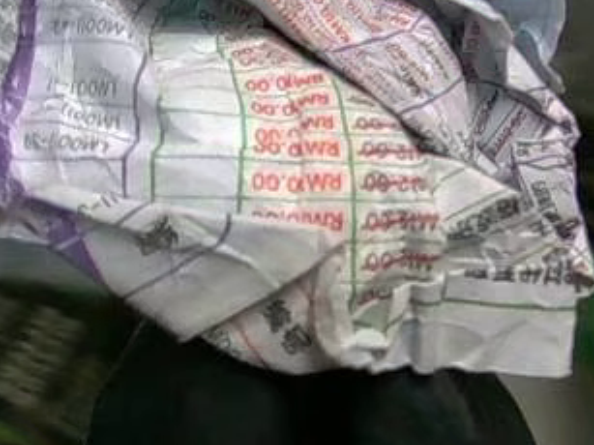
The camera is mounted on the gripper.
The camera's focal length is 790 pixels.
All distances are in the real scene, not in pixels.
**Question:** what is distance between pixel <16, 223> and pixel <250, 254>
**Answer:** 2 cm

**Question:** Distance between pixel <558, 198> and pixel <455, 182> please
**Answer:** 1 cm

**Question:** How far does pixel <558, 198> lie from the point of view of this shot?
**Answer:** 8 cm

